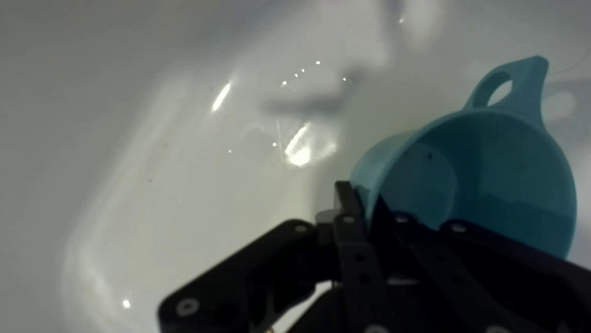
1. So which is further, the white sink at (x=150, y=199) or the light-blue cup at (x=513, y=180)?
The white sink
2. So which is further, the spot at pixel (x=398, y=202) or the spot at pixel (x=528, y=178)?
The spot at pixel (x=398, y=202)
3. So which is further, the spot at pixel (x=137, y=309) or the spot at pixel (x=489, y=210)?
The spot at pixel (x=137, y=309)
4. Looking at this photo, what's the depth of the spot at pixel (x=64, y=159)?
26.3 cm
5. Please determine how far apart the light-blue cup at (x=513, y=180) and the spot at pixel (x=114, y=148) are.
25.9 cm
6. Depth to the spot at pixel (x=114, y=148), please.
25.6 cm
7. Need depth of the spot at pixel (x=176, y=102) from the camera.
24.5 cm
